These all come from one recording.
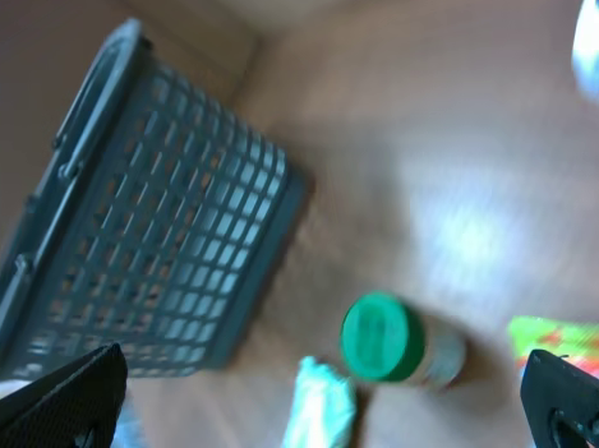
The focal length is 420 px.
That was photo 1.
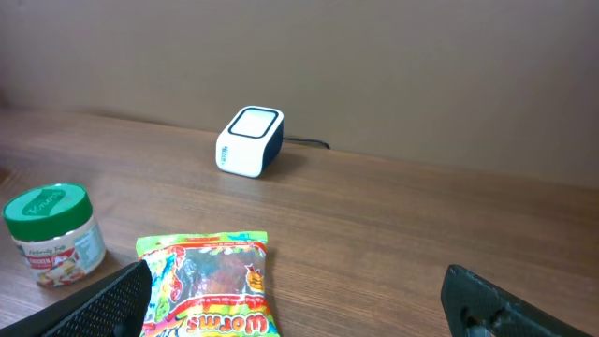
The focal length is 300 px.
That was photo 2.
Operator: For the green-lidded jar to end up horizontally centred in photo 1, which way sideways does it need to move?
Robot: Left
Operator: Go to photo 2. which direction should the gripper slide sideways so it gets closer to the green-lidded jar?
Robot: Left
